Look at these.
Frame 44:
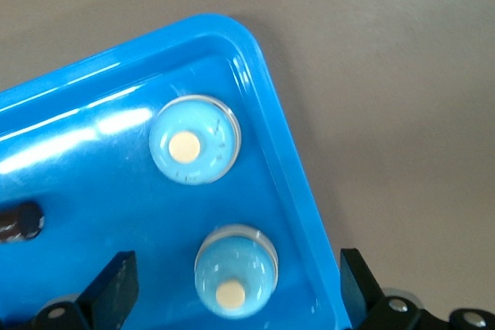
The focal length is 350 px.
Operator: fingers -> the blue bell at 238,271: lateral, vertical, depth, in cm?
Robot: left: 0.4, down: 4.6 and forward: 6.9
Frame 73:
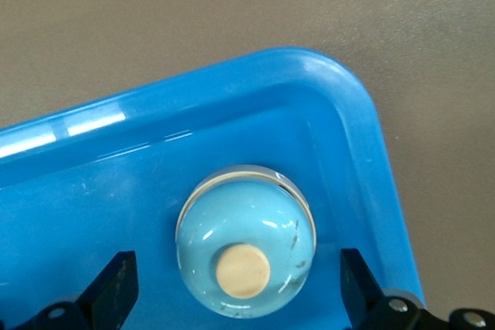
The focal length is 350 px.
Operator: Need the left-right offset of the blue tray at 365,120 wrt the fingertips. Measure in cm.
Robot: right: 5.1
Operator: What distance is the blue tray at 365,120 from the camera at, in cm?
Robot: 13.2
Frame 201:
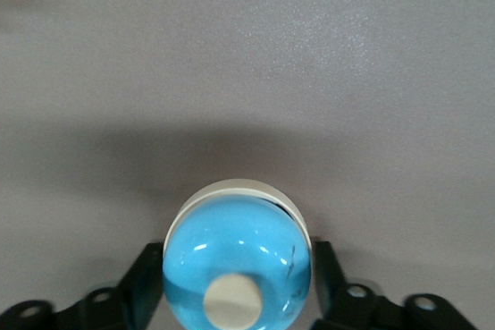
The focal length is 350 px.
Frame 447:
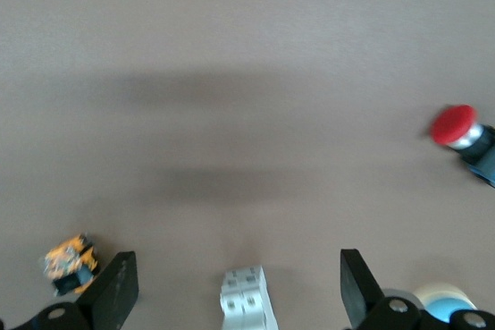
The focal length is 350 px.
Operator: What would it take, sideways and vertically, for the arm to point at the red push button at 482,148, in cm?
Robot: right: 18.5 and up: 3.3
